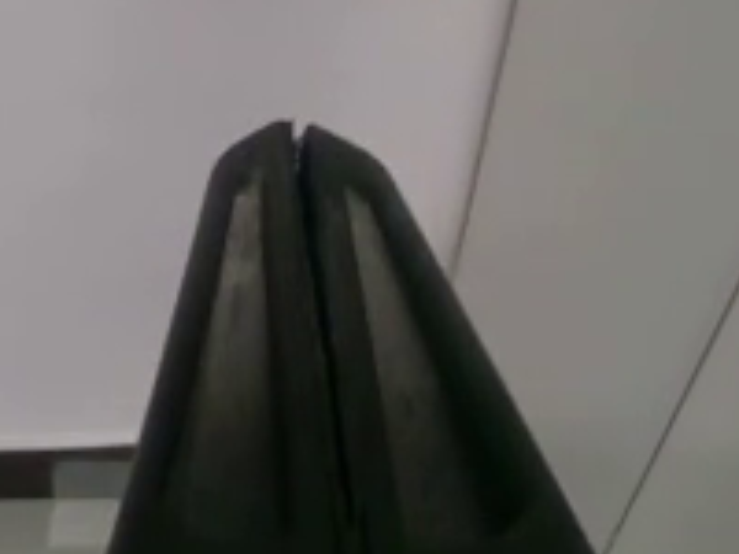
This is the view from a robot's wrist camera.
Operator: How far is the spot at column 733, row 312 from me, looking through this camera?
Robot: The spot at column 733, row 312 has a depth from the camera of 0.422 m.
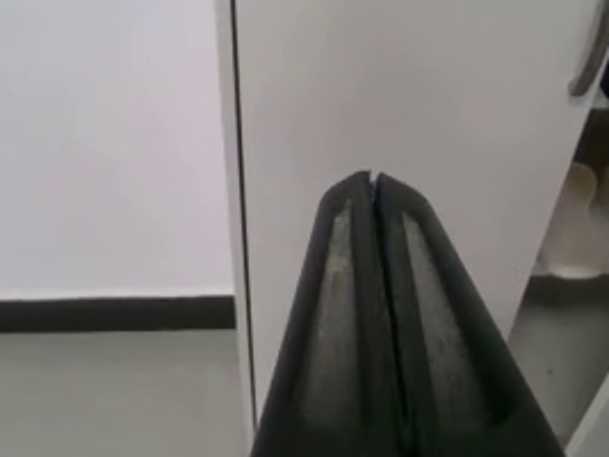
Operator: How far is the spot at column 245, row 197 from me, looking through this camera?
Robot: The spot at column 245, row 197 has a depth from the camera of 0.486 m.
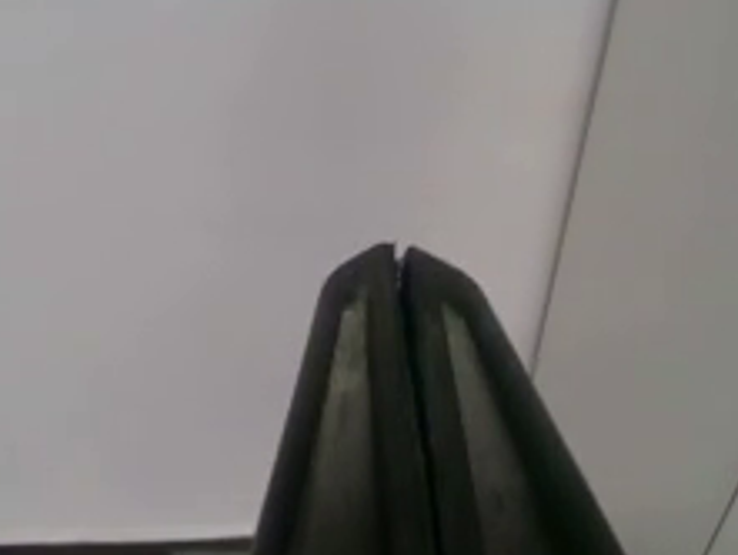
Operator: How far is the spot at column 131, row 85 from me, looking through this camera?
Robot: The spot at column 131, row 85 has a depth from the camera of 0.593 m.
